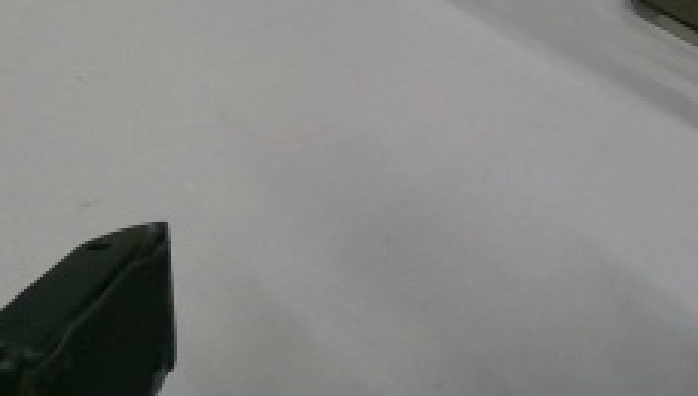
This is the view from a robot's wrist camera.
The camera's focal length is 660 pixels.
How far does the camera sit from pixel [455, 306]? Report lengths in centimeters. 13.7 centimeters
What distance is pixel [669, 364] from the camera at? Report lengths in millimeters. 127 millimeters
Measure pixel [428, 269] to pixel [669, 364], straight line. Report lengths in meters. 0.051 meters
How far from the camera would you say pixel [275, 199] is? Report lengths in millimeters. 158 millimeters
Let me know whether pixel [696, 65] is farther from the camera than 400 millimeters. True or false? false
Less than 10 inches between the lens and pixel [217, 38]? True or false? true
